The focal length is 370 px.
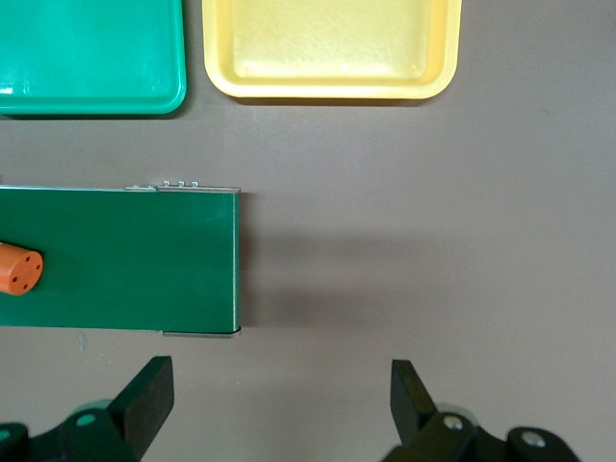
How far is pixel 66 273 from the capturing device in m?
0.386

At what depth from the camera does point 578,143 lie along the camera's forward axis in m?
0.428

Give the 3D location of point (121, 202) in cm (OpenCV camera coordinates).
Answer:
(-18.9, -3.0, 37.2)

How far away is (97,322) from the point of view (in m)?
0.395

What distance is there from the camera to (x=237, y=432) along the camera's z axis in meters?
0.500

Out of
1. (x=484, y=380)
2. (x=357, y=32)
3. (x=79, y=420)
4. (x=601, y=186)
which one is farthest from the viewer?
(x=484, y=380)

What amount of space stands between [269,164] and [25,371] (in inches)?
16.58

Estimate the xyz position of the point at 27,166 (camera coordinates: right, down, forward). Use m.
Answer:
(-0.334, -0.078, 0.435)

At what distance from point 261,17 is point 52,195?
287 millimetres

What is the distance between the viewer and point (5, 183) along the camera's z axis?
439 millimetres

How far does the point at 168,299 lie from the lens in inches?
15.44

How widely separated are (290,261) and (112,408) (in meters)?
0.343

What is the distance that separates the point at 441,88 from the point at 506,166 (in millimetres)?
125

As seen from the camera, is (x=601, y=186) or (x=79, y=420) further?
(x=601, y=186)

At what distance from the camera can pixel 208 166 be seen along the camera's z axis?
17.11 inches

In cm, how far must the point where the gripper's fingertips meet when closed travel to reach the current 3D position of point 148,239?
27.1

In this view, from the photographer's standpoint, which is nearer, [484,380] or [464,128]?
[464,128]

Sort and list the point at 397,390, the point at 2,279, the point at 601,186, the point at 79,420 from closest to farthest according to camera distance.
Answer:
1. the point at 79,420
2. the point at 397,390
3. the point at 2,279
4. the point at 601,186

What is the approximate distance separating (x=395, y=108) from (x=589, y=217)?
270 millimetres

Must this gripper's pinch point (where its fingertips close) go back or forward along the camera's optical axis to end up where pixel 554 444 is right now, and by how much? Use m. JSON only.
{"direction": "back", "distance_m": 0.071}

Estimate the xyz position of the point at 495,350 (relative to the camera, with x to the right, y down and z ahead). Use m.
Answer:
(0.237, 0.152, 0.475)

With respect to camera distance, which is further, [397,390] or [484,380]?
[484,380]

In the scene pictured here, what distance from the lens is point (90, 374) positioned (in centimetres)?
48.5

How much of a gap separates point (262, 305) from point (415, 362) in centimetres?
21.0

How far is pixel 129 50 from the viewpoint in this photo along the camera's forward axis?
16.13 inches

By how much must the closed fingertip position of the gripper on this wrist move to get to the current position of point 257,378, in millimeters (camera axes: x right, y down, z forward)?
(-58, 131, 320)

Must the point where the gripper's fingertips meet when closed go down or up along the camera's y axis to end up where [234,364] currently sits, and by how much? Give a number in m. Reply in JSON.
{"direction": "down", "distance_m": 0.111}
